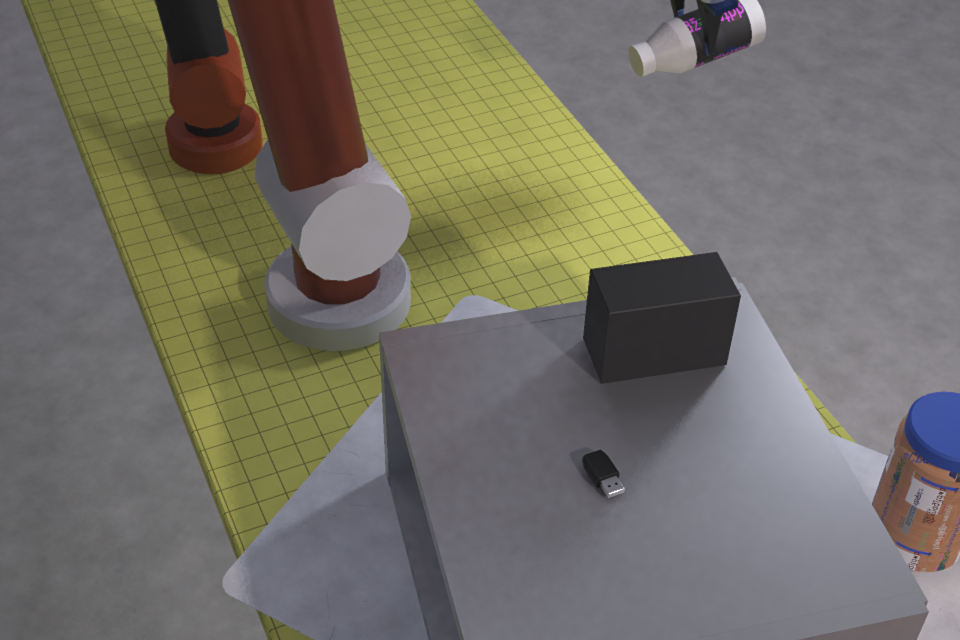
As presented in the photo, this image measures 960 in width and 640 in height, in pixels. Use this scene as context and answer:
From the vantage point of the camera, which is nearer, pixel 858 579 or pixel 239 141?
pixel 858 579

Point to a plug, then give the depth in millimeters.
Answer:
(603, 472), 877 millimeters

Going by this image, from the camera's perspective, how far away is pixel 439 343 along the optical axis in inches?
38.51

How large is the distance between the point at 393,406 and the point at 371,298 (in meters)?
0.201

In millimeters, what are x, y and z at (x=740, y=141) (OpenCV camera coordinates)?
(593, -406, 2997)

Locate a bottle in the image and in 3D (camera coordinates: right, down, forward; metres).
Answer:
[688,43], at (0.192, -0.254, 1.211)

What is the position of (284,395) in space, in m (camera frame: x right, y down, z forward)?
(-0.172, 0.066, 1.158)

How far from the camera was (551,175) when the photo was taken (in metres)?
1.397

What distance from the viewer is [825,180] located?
2.896m

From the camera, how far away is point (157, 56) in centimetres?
155.2

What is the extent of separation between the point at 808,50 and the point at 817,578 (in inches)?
104.78

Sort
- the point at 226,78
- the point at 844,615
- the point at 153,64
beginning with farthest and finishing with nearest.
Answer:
the point at 153,64, the point at 226,78, the point at 844,615

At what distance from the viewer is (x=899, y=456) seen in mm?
979

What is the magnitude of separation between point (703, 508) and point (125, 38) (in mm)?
1022

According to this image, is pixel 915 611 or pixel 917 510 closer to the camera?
pixel 915 611

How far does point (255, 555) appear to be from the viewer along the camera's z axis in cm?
103.3

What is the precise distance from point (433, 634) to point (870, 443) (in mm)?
1552

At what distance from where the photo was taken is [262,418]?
3.734 feet

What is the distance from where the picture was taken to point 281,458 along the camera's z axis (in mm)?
1106
